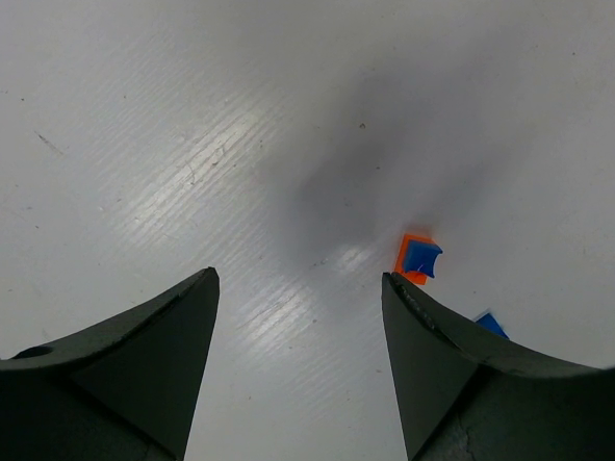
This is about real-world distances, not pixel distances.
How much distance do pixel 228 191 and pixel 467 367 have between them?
16.9 centimetres

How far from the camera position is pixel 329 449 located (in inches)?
10.12

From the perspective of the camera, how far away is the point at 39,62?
200mm

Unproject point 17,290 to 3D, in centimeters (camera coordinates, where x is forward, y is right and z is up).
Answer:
(23.1, -16.4, -3.4)

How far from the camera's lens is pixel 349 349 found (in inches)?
9.39

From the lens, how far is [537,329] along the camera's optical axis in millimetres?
234

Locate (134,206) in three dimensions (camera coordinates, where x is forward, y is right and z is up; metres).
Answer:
(0.218, -0.092, 0.013)

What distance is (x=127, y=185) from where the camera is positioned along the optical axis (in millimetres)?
215

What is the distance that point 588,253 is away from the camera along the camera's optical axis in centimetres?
22.2

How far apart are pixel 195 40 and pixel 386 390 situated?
0.221 m

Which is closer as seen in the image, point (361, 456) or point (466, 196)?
point (466, 196)

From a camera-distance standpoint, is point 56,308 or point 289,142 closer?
point 289,142

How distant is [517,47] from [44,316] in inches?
11.53

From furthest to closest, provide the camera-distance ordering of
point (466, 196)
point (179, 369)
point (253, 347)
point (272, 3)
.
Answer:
point (253, 347)
point (466, 196)
point (272, 3)
point (179, 369)

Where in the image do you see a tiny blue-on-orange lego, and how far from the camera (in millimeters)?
[419,259], 209 millimeters

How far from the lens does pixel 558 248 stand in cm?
22.1

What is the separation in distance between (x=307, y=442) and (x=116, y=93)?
23.0 centimetres

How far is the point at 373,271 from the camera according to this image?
226 mm
